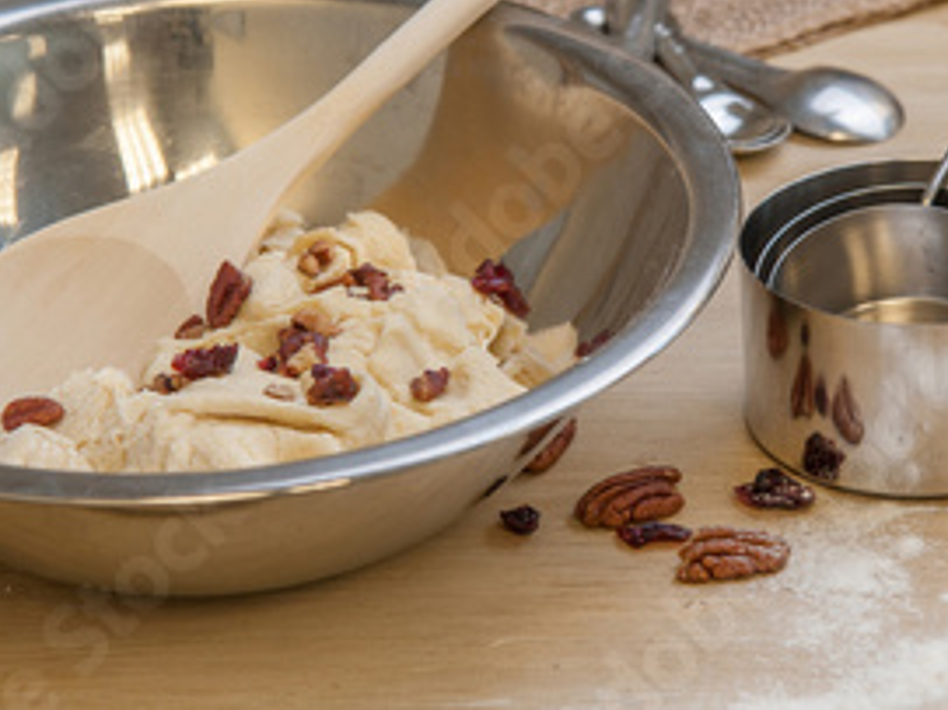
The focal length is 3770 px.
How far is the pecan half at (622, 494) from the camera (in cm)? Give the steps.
Endpoints: (572, 511), (682, 491)
Physical size ≈ 2.9 cm
Size in the image = √((682 - 572)² + (511 - 491)²) = 112 px
Distance = focal length × physical size / size in the image = 3770 × 2.9 / 112 = 97.6 cm
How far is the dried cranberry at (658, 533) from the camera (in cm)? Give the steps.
Endpoints: (617, 538), (691, 530)
Physical size ≈ 1.9 cm
Size in the image = √((691 - 617)² + (538 - 530)²) = 74 px
Distance = focal length × physical size / size in the image = 3770 × 1.9 / 74 = 96.8 cm
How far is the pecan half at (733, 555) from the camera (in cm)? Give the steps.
Endpoints: (678, 554), (791, 554)
Physical size ≈ 2.9 cm
Size in the image = 791 - 678 = 113 px
Distance = focal length × physical size / size in the image = 3770 × 2.9 / 113 = 96.8 cm
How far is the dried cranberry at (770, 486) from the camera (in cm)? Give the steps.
Endpoints: (734, 491), (816, 493)
Physical size ≈ 2.1 cm
Size in the image = √((816 - 734)² + (493 - 491)²) = 82 px
Distance = focal length × physical size / size in the image = 3770 × 2.1 / 82 = 96.5 cm
